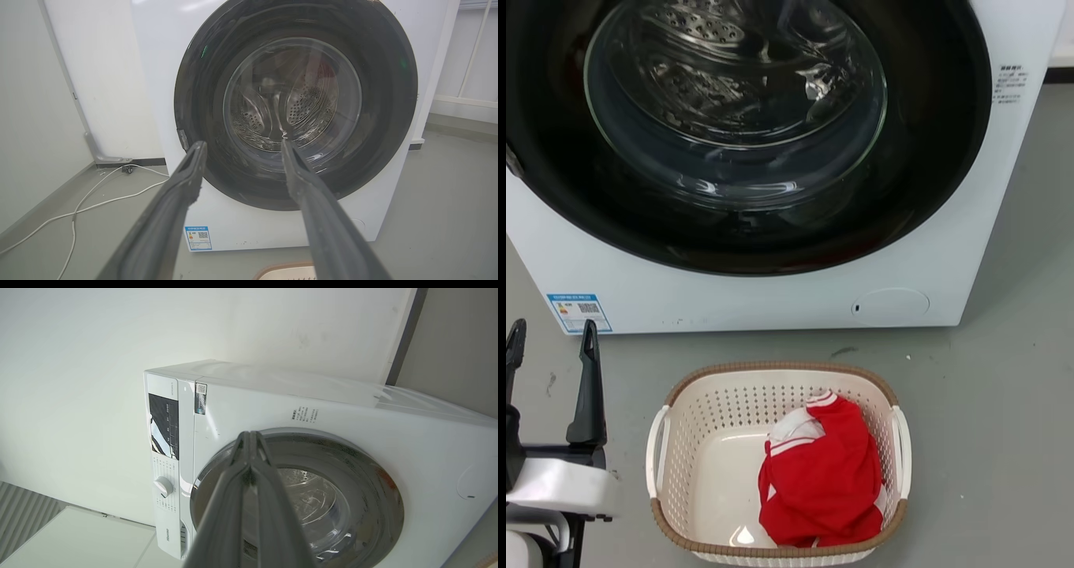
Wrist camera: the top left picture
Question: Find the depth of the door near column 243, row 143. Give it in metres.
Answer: 0.497m

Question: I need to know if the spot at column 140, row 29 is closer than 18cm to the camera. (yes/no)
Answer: No

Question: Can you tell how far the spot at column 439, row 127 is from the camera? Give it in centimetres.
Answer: 134.0cm

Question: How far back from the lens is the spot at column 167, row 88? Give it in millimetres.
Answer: 398mm

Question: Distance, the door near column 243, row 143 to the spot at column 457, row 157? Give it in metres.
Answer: 1.326m

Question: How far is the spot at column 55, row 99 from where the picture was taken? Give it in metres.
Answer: 0.879m

